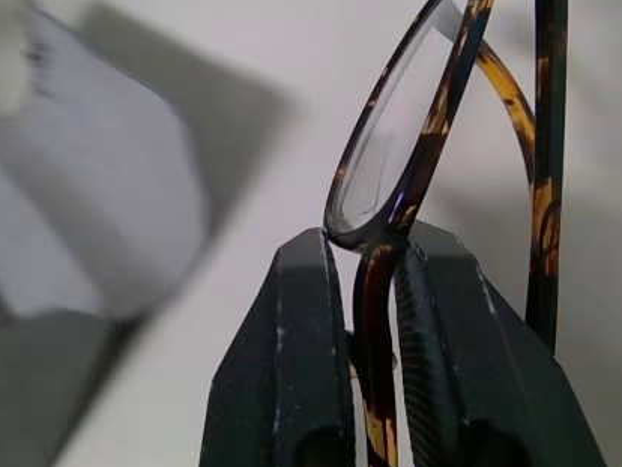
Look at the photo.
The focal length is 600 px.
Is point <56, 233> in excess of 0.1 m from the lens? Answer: yes
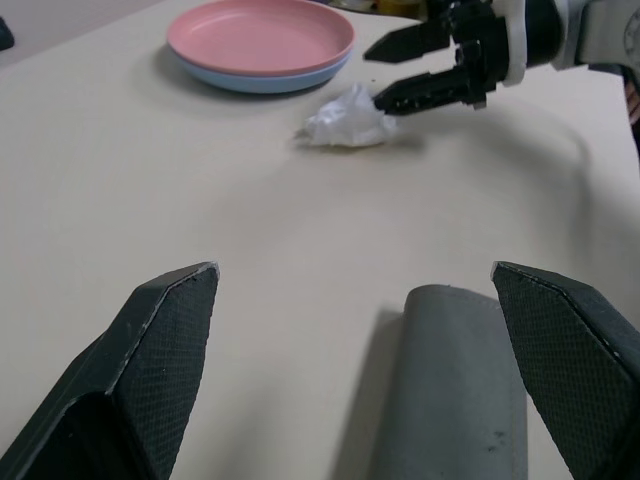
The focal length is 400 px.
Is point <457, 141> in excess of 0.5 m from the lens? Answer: no
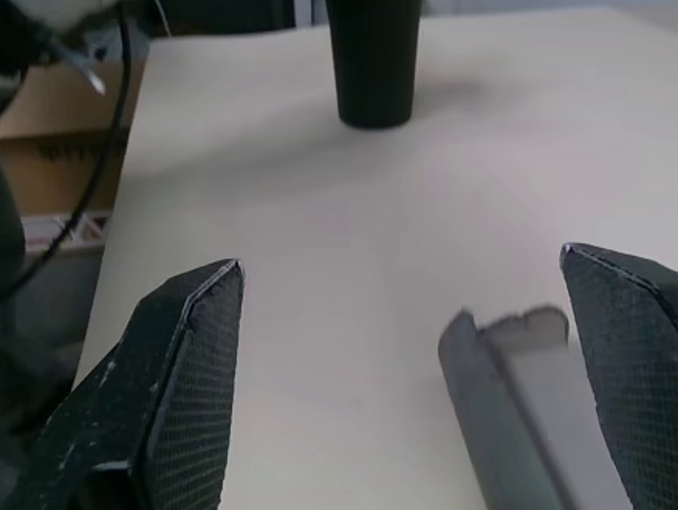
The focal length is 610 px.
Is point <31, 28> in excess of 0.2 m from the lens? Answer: yes
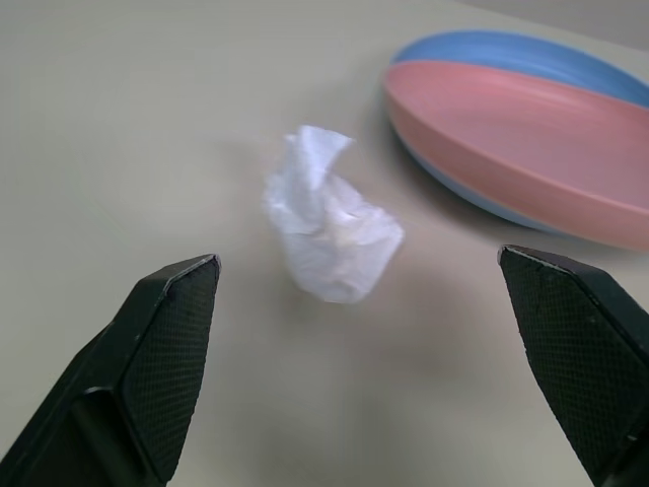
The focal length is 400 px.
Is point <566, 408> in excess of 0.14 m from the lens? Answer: no
